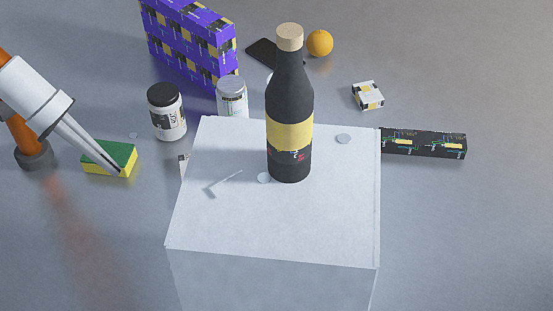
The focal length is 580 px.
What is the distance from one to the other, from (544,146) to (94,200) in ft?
3.251

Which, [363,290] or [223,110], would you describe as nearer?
[363,290]

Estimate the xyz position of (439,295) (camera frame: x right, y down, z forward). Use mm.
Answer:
(298, 257, 1071)

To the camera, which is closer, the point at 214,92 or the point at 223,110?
the point at 223,110

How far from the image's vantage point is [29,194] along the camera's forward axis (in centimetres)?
124.0

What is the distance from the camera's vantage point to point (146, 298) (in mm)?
1076

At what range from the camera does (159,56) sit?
1.512 m

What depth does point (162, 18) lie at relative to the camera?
1.388 m

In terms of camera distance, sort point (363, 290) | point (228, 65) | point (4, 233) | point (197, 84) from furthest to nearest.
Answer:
1. point (197, 84)
2. point (228, 65)
3. point (4, 233)
4. point (363, 290)

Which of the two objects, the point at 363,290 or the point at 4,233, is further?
the point at 4,233

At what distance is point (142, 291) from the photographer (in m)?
1.085

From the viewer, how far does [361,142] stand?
84.0 centimetres

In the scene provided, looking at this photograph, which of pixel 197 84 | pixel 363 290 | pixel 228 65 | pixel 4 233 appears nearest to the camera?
pixel 363 290

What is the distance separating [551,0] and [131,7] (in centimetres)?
120.6

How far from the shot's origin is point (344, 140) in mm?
840

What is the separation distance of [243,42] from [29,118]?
82.5cm

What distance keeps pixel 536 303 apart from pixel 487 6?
0.926m

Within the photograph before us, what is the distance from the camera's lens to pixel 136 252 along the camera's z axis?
114.1 centimetres

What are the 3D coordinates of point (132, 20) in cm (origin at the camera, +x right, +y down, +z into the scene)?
(-40.5, -38.0, 164.2)

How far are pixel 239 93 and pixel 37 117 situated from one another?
1.668 feet

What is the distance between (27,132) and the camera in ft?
3.998

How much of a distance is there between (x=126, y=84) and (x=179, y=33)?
206 millimetres

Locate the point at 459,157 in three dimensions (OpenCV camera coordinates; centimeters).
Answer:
(40.1, 0.3, 128.0)
